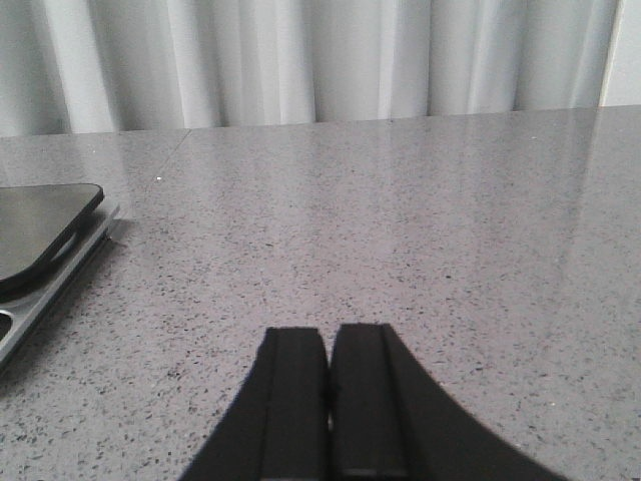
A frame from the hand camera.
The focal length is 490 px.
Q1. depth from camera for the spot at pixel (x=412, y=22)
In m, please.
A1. 0.644 m

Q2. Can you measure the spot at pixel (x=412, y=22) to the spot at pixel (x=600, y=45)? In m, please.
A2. 0.257 m

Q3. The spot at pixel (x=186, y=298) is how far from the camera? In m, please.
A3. 0.297 m

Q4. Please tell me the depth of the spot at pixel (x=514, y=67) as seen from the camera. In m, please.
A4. 0.678 m

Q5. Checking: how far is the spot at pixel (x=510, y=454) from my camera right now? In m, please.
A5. 0.065 m

